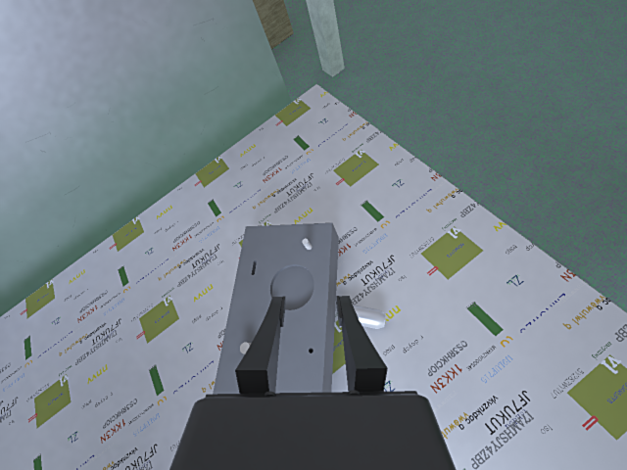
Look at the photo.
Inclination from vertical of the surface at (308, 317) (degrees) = 90 degrees
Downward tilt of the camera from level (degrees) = 61 degrees
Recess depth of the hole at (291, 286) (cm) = 0.6 cm
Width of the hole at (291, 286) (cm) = 5.1 cm
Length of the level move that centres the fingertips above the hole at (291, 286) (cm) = 6.5 cm
